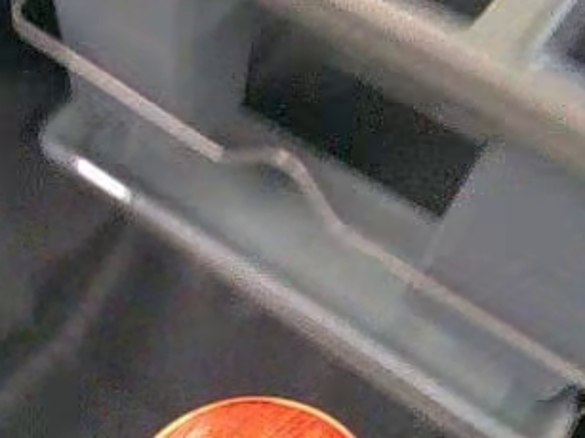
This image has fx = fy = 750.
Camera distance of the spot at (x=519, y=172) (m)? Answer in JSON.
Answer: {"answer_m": 0.186}
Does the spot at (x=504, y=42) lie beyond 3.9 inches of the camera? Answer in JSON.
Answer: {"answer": true}
